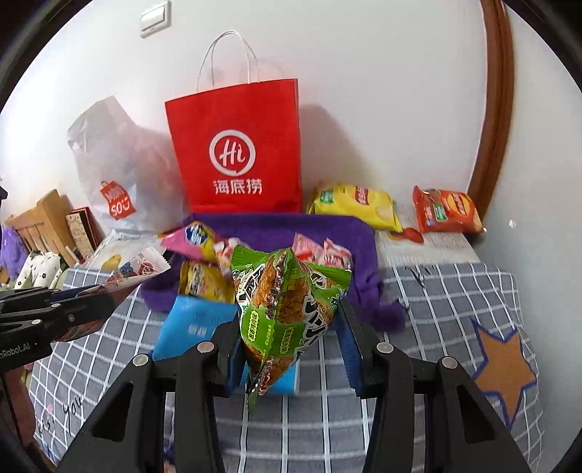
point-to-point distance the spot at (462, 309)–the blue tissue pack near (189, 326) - 38 cm
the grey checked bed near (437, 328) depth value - 25 cm
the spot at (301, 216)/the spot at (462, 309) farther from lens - the spot at (301, 216)
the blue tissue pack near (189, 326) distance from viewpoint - 21 cm
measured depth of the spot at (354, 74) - 34 cm
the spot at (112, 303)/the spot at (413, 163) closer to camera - the spot at (112, 303)
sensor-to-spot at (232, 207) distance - 42 cm
